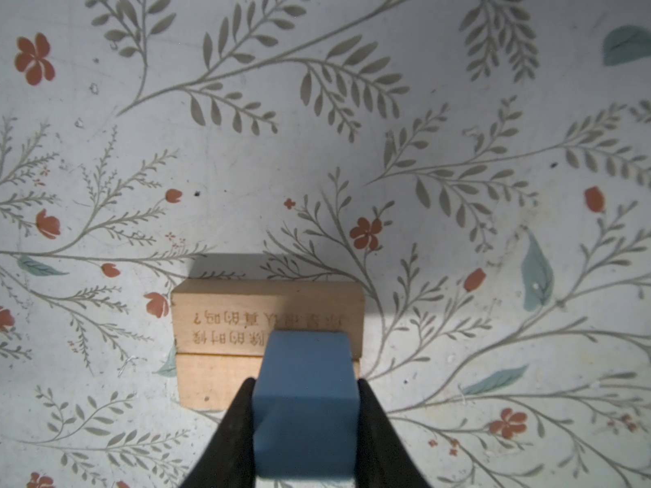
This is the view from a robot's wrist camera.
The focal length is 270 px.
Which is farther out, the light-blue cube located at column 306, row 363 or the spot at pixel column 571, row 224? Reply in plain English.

As for the light-blue cube located at column 306, row 363 and the spot at pixel column 571, row 224, the farther away is the spot at pixel column 571, row 224.

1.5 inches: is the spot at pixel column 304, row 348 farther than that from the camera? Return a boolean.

true

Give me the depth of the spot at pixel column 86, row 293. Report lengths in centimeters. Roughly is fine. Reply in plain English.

Along the camera's viewing axis, the spot at pixel column 86, row 293 is 12 centimeters out.

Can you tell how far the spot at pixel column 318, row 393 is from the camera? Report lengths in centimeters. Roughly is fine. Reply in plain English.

In this image, the depth of the spot at pixel column 318, row 393 is roughly 8 centimeters.

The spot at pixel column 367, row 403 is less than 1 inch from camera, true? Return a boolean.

false

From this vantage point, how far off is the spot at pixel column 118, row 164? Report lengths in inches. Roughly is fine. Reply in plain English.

The estimated depth of the spot at pixel column 118, row 164 from the camera is 4 inches.

